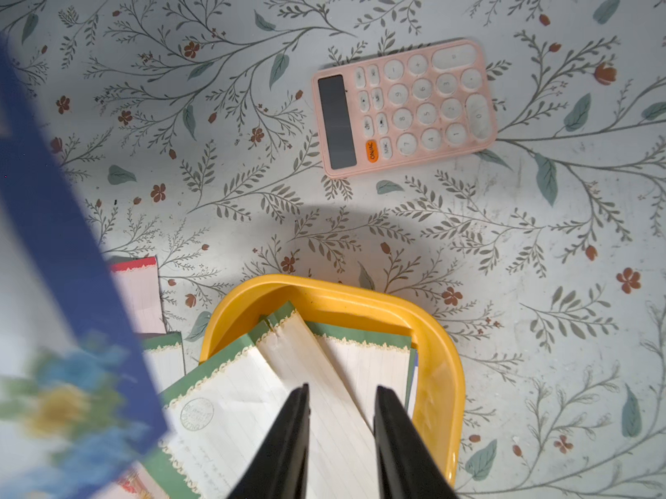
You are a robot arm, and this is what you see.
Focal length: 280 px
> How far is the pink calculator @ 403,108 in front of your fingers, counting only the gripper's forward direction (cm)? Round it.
19
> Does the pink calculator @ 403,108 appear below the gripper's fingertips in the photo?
no
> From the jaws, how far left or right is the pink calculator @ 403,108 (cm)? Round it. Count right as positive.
+4
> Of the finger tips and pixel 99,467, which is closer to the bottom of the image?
pixel 99,467
